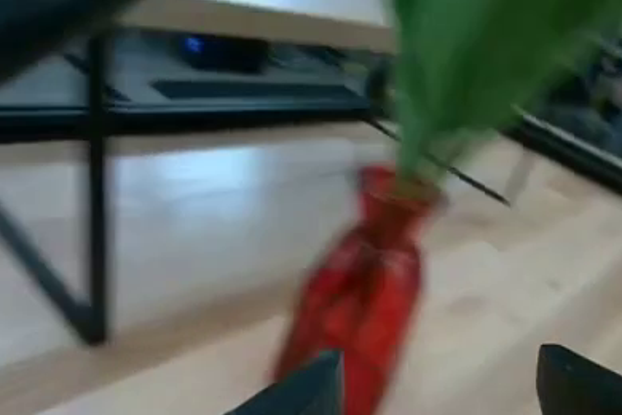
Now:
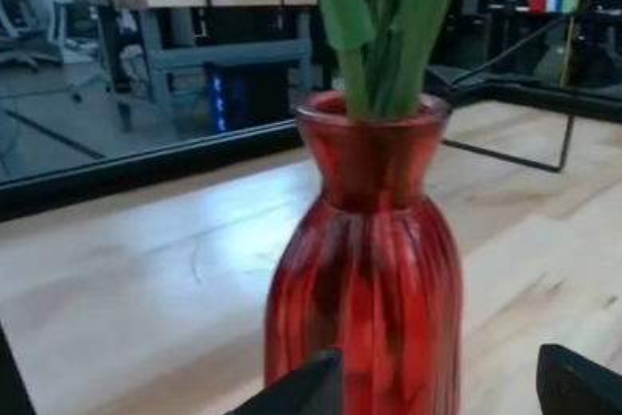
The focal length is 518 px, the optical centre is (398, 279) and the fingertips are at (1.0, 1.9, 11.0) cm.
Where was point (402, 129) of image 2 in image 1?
[424, 204]
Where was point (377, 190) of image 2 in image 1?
[391, 235]
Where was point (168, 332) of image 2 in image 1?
[203, 273]
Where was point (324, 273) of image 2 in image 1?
[342, 280]
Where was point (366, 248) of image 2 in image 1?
[372, 269]
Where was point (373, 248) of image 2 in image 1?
[378, 271]
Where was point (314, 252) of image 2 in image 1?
[340, 266]
